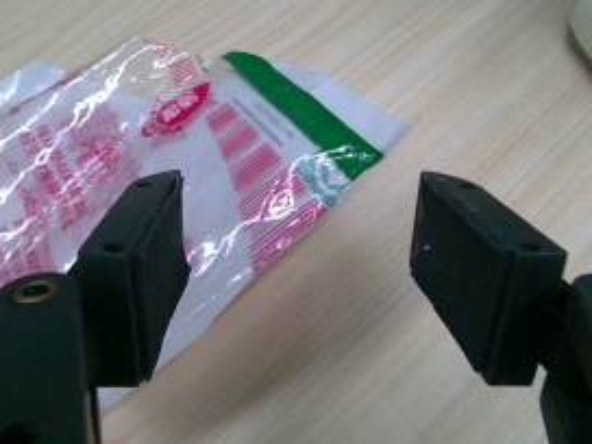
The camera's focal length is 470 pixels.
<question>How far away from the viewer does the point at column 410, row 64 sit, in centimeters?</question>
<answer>21.8 centimeters</answer>
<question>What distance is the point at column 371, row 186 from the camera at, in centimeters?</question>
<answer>18.5 centimeters</answer>
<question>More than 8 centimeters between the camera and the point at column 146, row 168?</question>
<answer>yes</answer>
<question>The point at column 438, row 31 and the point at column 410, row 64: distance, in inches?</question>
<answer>1.1 inches</answer>
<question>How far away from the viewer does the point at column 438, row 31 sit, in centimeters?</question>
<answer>22.8 centimeters</answer>
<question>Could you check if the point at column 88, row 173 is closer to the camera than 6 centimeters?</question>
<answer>no</answer>
